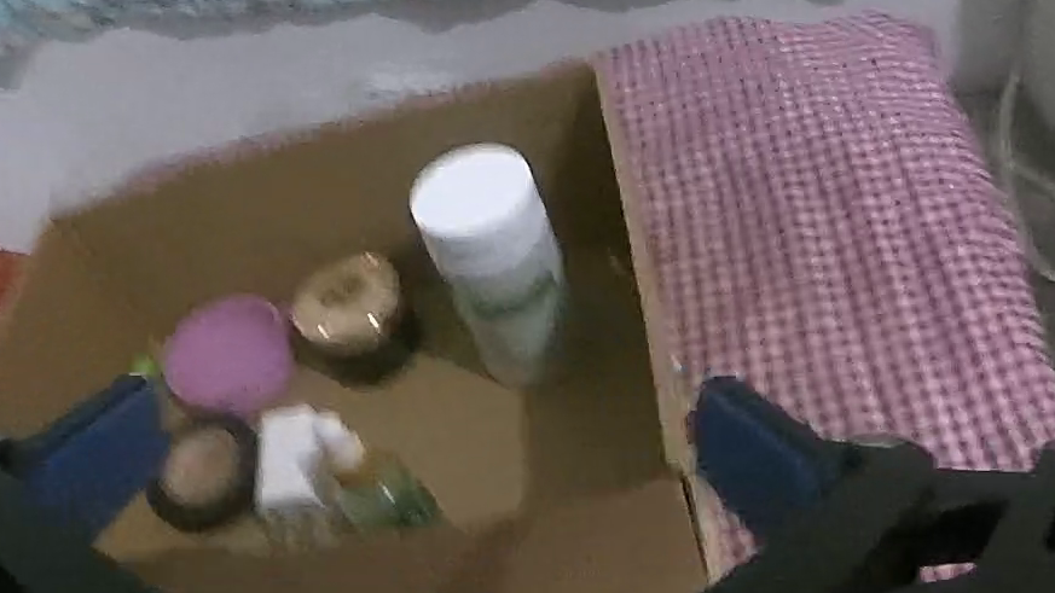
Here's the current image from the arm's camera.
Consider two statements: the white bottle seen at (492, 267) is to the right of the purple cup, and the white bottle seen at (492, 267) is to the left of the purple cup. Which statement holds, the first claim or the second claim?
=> The first claim.
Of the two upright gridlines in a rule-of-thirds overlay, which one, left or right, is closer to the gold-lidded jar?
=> Left.
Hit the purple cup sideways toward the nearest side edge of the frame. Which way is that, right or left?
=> Left.
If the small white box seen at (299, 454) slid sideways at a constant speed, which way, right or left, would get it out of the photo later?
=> Right.
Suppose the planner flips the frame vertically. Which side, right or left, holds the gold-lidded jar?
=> Left.
